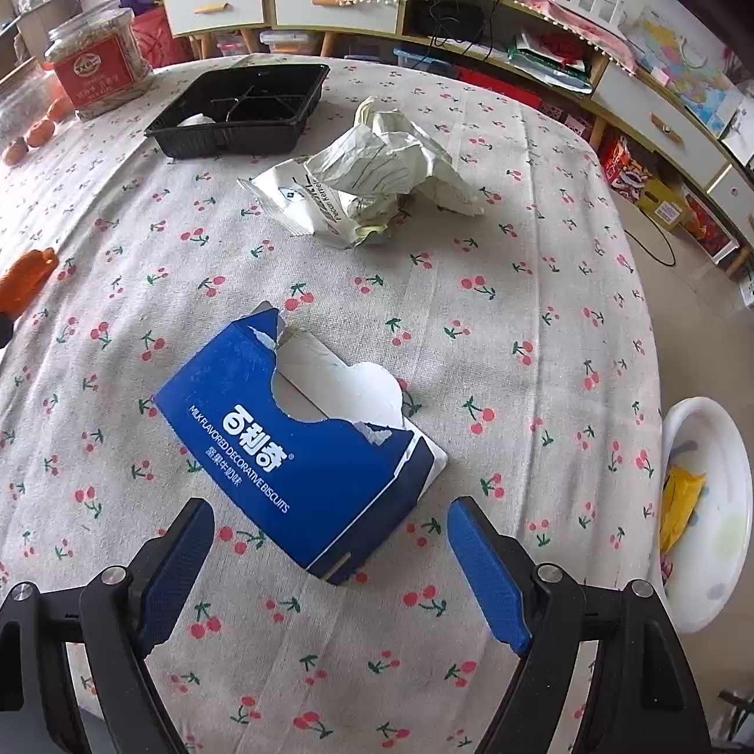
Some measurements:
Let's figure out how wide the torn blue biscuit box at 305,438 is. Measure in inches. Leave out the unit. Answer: 4.1
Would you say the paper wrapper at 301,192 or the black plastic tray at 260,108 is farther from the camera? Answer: black plastic tray
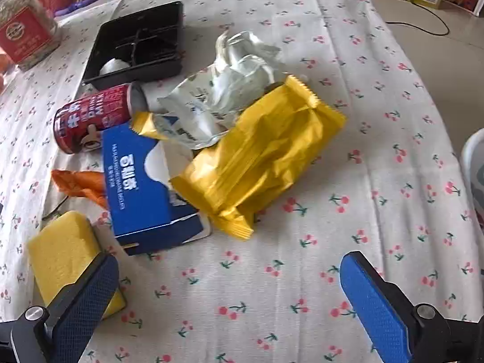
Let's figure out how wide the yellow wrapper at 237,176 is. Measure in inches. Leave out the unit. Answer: 2.3
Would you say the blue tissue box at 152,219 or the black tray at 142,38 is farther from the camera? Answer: black tray
